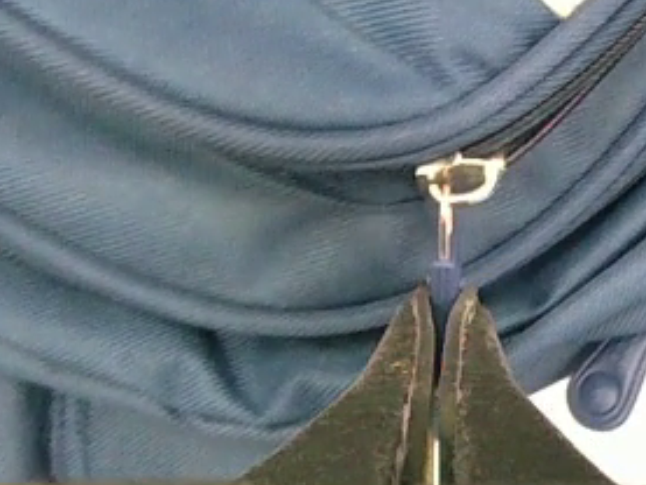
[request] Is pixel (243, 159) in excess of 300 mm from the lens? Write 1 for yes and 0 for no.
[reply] 0
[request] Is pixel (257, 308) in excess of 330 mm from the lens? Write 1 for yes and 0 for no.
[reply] 0
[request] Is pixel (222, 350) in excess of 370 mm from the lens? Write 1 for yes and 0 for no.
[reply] 0
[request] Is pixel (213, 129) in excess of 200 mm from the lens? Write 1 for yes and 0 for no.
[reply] 0
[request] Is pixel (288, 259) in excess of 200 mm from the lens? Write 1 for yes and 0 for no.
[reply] 0
